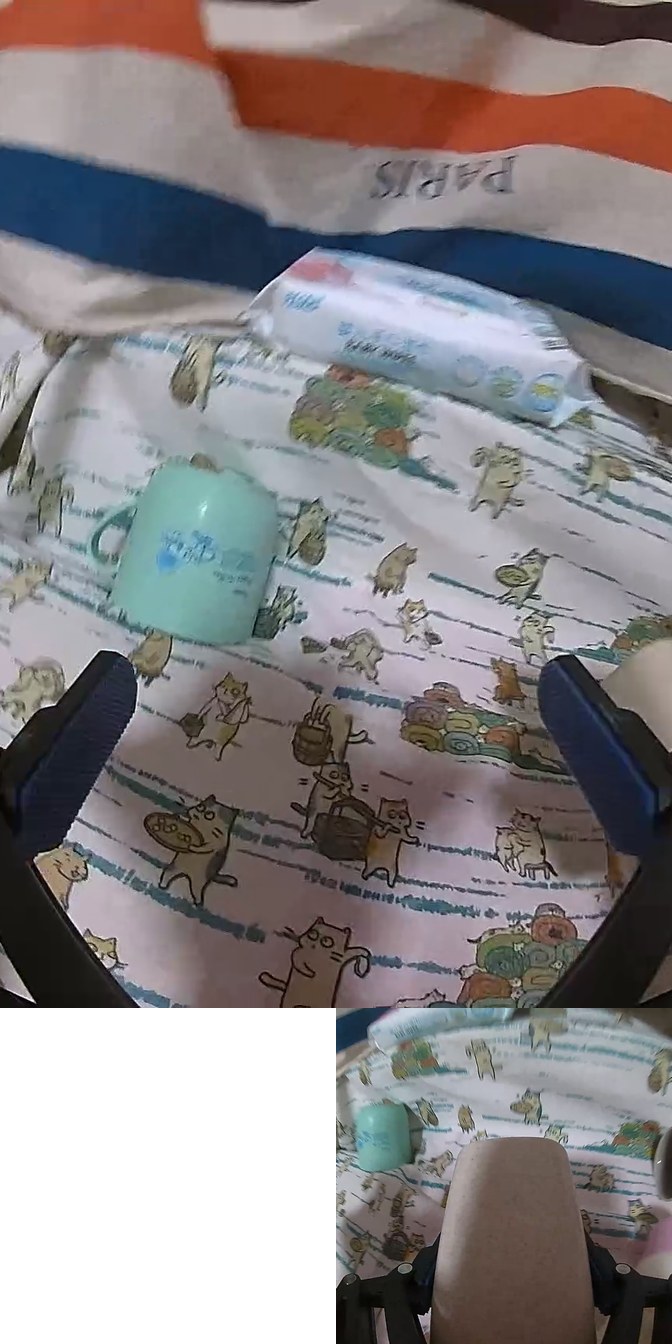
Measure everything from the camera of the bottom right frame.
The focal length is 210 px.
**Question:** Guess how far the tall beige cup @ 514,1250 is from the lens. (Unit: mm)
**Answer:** 75mm

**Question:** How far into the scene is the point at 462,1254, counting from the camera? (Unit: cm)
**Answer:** 7.5cm

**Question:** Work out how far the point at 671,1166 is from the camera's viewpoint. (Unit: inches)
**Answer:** 7.4in

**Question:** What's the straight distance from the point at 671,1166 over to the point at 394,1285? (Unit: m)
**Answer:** 0.280m

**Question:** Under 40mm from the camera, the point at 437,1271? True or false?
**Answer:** False

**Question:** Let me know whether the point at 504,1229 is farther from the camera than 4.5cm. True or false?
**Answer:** True

